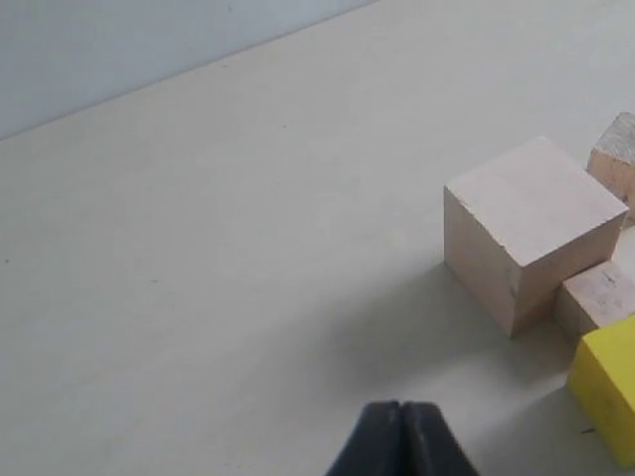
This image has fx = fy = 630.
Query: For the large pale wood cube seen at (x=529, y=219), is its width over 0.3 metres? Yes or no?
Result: no
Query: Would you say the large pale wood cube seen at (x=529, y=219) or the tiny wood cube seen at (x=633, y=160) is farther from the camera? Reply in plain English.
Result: Out of the large pale wood cube seen at (x=529, y=219) and the tiny wood cube seen at (x=633, y=160), the one further from the camera is the tiny wood cube.
